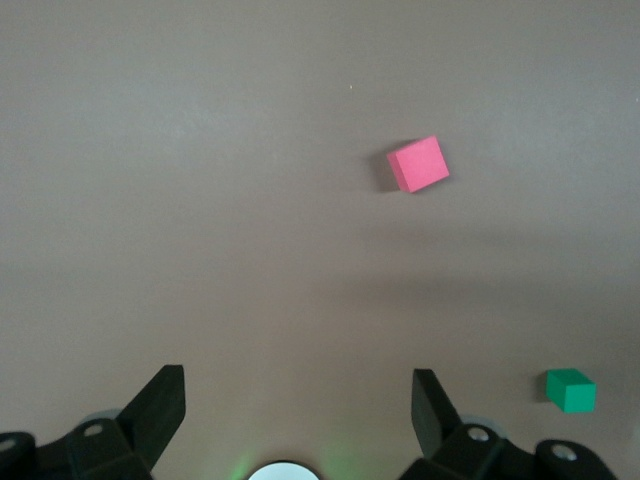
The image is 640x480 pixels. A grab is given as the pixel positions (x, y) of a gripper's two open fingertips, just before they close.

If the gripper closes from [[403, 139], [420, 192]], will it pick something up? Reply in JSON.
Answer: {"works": true}

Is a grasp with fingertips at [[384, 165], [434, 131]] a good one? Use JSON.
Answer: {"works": true}

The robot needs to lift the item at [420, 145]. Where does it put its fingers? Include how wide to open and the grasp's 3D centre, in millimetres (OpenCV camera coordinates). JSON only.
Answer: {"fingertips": [[409, 138], [427, 187]], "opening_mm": 76, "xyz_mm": [137, -116, 557]}

